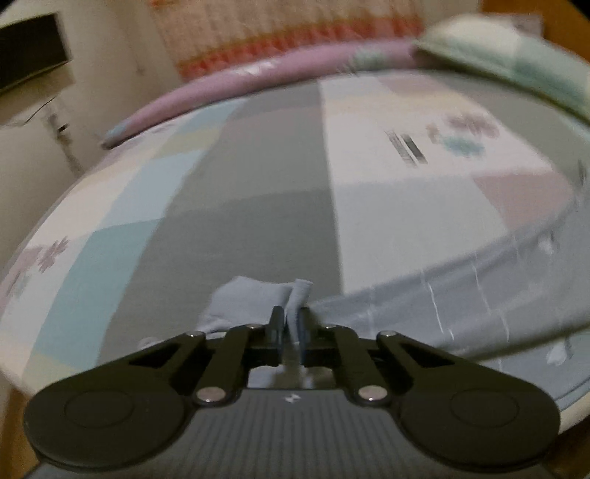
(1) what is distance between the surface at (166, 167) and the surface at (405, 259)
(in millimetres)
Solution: 482 millimetres
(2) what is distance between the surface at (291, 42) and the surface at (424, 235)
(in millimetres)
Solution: 2424 millimetres
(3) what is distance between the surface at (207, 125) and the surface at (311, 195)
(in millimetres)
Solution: 493 millimetres
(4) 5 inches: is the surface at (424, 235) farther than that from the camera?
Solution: Yes
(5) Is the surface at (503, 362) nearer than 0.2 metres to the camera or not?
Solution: Yes
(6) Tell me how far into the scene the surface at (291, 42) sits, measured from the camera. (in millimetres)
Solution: 1877 millimetres
